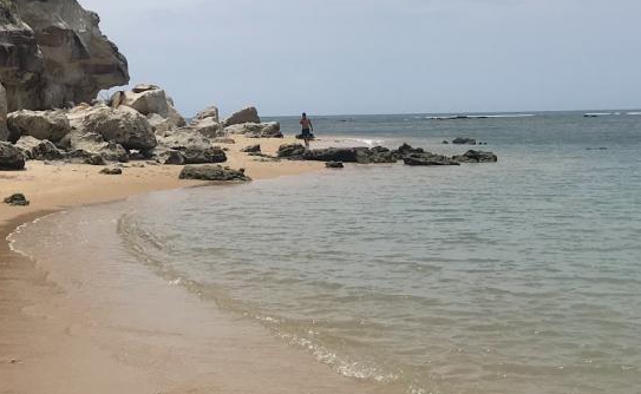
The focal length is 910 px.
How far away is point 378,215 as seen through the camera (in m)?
16.1

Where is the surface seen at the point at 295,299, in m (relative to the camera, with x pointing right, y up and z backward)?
(-0.26, -0.97, -8.73)

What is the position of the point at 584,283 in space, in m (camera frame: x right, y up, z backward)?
(2.62, -0.87, -9.90)

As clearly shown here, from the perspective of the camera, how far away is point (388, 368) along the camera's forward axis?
6.44 m

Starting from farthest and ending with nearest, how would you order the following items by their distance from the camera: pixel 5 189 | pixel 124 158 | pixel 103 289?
pixel 124 158
pixel 5 189
pixel 103 289

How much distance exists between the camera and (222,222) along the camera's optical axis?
580 inches

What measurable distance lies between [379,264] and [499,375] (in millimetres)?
4395

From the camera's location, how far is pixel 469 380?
6.25m

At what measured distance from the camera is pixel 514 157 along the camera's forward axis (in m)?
39.7

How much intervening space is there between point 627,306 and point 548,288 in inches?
34.4

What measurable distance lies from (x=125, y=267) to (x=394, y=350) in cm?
424

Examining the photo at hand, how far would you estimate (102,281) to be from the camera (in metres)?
9.24

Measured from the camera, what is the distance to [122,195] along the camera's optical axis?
1878cm

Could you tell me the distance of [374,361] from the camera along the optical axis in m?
6.61

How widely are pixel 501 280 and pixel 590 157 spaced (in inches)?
1218

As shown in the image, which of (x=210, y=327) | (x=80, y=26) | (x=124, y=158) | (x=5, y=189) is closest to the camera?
(x=210, y=327)

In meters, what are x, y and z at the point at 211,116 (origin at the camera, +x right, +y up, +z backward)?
(-6.37, 4.72, -52.58)

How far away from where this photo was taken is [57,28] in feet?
142

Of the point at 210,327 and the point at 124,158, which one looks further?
the point at 124,158

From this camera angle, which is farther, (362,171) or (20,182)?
(362,171)

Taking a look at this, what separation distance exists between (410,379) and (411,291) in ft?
9.73

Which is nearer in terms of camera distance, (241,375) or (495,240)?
(241,375)

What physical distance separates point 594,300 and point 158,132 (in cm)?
3282
